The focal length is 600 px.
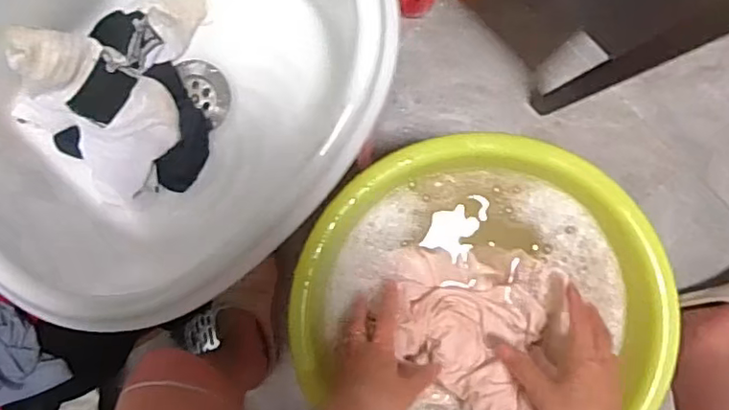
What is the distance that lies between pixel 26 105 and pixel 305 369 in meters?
0.40

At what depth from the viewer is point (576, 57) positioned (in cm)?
88.8

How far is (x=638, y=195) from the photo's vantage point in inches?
35.55

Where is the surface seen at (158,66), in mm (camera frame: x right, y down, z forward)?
(-238, -160, 682)

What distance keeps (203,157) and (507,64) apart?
1.524ft

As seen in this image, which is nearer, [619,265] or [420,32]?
[619,265]

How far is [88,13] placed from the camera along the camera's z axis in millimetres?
640

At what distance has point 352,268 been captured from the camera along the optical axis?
607 millimetres

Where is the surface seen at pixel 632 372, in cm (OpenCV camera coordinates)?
(25.0, 15.8, 58.4)

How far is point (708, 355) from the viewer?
30.08 inches

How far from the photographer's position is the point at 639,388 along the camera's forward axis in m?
0.58

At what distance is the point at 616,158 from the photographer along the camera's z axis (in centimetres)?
90.5

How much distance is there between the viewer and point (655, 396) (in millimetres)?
566

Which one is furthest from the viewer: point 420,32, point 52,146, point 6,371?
point 420,32

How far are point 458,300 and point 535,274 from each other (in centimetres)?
8.0

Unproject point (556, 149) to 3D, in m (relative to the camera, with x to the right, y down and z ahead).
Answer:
(0.179, -0.051, 0.594)

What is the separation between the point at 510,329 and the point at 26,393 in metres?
0.50

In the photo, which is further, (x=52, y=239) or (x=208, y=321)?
(x=208, y=321)

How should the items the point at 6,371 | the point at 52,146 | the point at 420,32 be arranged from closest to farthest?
the point at 6,371 → the point at 52,146 → the point at 420,32

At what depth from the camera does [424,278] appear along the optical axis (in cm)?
60.7

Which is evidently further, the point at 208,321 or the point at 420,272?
the point at 208,321

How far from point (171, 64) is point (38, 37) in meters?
0.16

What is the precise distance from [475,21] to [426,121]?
0.502ft
